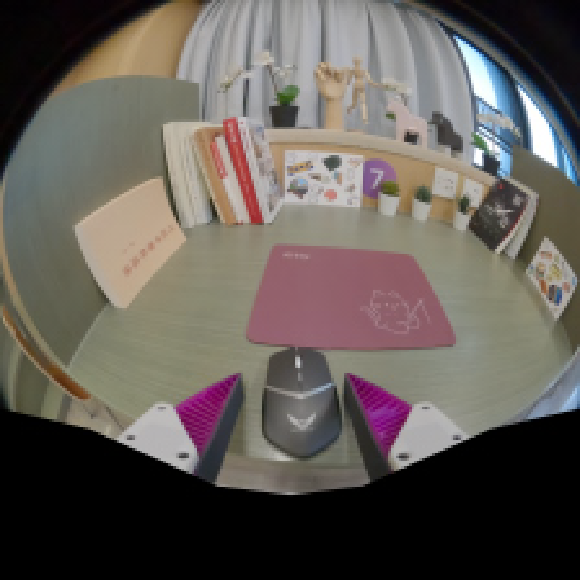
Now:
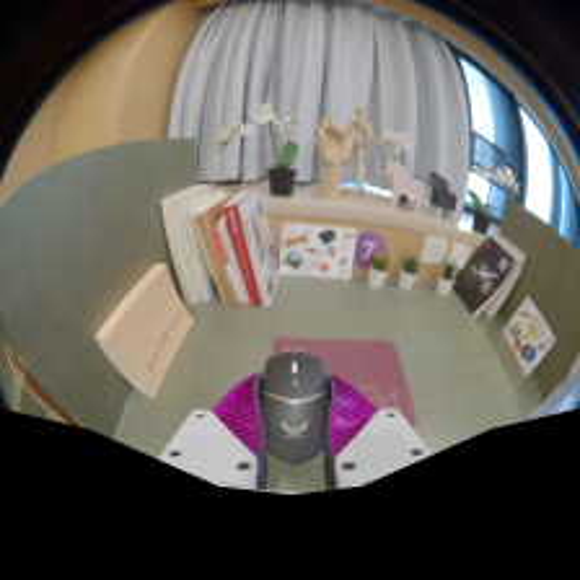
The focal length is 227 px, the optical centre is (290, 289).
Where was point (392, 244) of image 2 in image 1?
[401, 173]
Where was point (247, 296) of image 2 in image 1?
[246, 212]
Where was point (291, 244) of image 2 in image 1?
[295, 171]
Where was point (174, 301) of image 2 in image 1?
[167, 215]
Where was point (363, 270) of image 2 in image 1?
[373, 200]
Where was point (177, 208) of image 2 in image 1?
[177, 130]
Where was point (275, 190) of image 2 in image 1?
[278, 123]
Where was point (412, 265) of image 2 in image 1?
[425, 193]
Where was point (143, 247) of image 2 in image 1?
[140, 159]
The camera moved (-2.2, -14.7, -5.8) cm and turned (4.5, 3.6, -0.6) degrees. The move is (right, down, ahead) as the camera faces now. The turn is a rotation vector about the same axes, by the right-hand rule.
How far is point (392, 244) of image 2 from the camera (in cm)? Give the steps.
Same point in image 1: (401, 173)
Lens distortion: too large to triangulate
Depth by eye ~ 62.4 cm
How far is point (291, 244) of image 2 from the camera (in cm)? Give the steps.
Same point in image 1: (295, 171)
Lens distortion: too large to triangulate
Depth by eye ~ 63.9 cm
